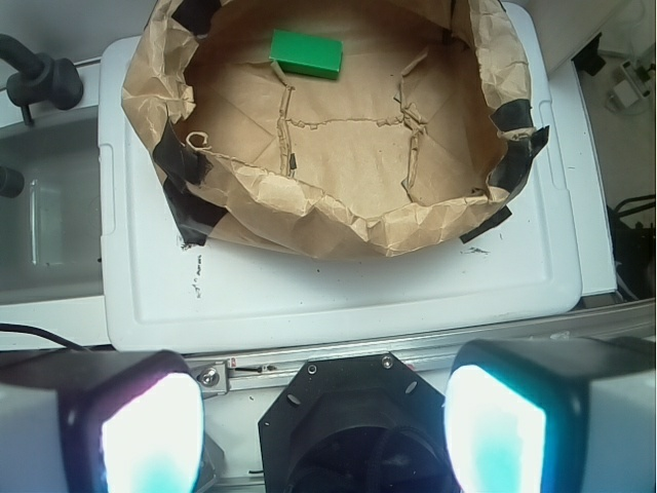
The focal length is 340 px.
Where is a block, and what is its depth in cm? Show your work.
Location: (307, 51)
Opposite edges: (270, 48), (340, 61)
Size in pixels = √((340 − 270)² + (61 − 48)²) = 71 px
True size ≈ 6.2 cm
Depth = focal length × true size / size in pixels = 340 × 6.2 / 71 = 29.7 cm
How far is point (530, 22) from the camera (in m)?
0.301
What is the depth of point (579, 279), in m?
0.281
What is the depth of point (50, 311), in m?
0.288
